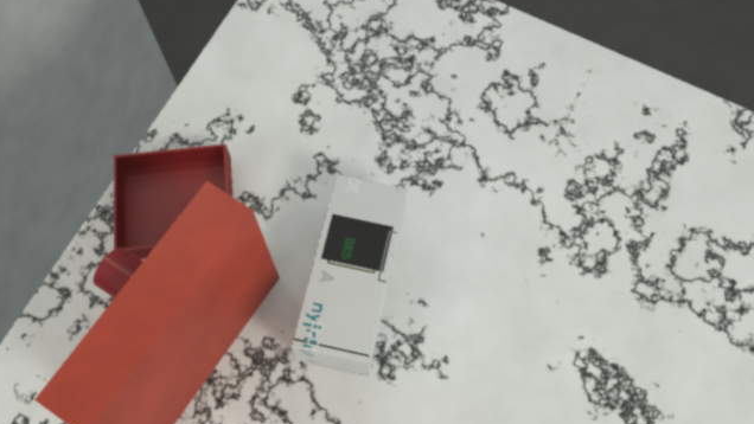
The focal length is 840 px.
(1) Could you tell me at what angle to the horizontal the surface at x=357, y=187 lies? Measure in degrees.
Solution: 0 degrees
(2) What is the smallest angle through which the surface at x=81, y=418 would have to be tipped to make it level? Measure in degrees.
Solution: 0 degrees
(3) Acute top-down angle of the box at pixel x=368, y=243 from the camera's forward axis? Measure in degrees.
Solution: 12 degrees
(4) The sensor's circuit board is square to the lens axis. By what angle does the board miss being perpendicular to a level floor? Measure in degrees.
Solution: 70 degrees
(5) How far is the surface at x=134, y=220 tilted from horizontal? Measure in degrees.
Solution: 0 degrees
